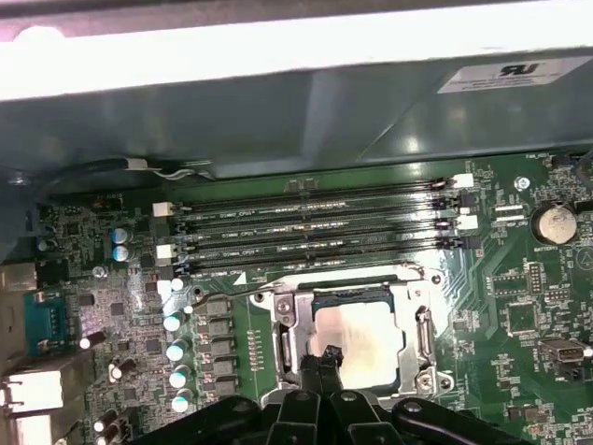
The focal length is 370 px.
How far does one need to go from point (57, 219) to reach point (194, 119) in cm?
13.4

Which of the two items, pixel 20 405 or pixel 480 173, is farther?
pixel 480 173

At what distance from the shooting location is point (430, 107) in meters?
0.110

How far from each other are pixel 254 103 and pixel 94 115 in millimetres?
42

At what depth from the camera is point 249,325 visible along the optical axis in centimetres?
19.6

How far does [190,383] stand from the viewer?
0.195m

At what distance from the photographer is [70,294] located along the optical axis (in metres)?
0.194

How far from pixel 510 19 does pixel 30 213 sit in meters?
0.178

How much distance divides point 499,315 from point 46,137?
21.9cm

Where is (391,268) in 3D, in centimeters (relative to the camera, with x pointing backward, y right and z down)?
(-19.6, 5.0, 2.4)

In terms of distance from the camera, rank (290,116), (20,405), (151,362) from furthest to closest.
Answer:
(151,362)
(20,405)
(290,116)

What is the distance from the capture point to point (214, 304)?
18.9cm

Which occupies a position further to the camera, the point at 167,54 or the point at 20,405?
the point at 20,405

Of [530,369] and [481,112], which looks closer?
[481,112]

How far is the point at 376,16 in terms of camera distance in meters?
0.047

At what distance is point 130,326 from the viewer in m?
0.195

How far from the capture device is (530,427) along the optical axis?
19.8 centimetres

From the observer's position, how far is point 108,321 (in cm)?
19.4

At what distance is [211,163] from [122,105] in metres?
0.082

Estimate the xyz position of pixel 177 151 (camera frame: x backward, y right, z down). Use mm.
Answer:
(-146, -47, -28)

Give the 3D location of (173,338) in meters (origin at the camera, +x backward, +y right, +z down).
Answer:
(-0.194, -0.065, 0.062)

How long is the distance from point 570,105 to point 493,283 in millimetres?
108

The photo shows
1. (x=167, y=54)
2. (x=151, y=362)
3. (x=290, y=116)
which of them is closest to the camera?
(x=167, y=54)
